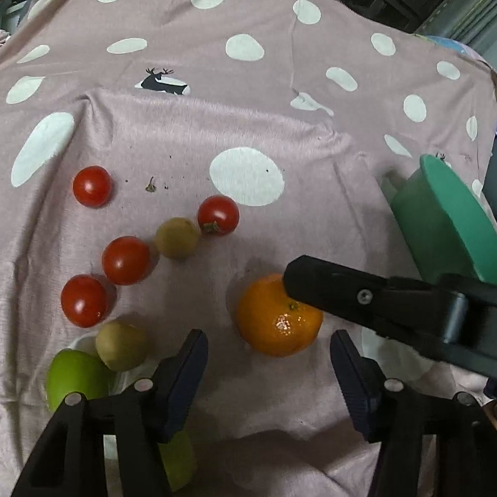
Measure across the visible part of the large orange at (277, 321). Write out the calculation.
True span ≈ 4.2 cm
Edge pixels: (245, 291), (306, 347)
Span in the image = √((306 − 245)² + (347 − 291)²) = 83 px
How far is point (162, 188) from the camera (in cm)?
17.1
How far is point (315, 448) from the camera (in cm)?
11.4
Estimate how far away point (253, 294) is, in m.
0.128
